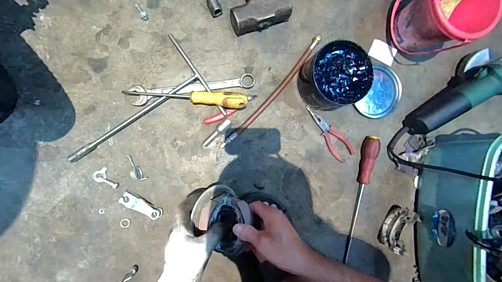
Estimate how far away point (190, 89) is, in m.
0.441
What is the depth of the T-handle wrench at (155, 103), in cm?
43.2
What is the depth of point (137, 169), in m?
0.422
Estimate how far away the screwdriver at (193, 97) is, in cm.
43.1
